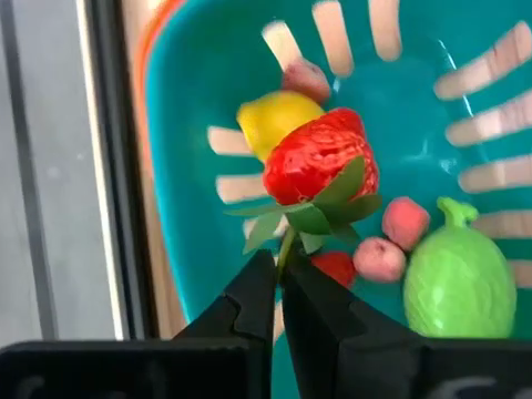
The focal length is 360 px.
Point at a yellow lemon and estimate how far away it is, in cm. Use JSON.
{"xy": [283, 110], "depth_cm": 18.5}
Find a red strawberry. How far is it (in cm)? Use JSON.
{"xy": [325, 143], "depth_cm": 9.6}
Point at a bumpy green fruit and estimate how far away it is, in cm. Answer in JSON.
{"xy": [460, 287], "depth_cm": 15.8}
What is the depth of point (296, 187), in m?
0.098
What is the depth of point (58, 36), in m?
1.391
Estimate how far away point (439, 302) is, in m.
0.162
